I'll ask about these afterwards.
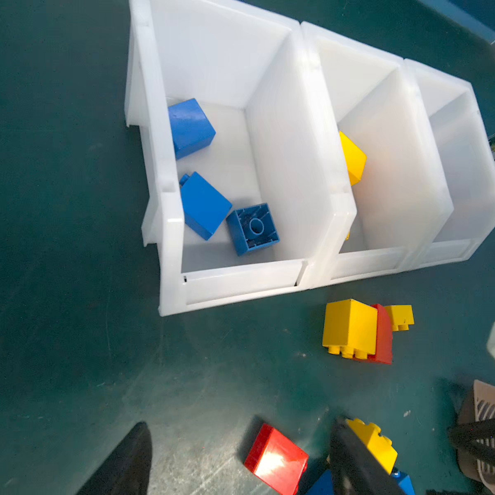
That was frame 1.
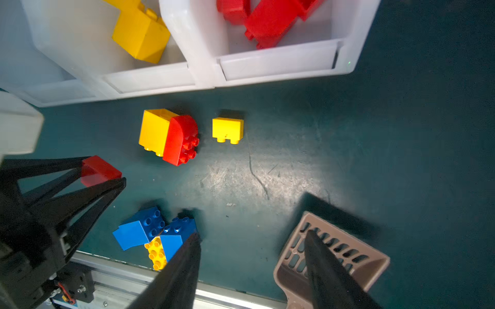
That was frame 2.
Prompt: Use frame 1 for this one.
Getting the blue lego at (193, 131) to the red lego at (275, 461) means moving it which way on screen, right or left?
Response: Right

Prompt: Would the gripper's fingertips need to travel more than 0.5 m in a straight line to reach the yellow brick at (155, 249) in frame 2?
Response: No

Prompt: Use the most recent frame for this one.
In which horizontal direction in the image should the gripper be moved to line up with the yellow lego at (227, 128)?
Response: Left

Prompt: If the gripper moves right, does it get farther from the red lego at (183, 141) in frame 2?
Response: Yes

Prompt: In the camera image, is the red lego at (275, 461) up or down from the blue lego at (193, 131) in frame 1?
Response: Down

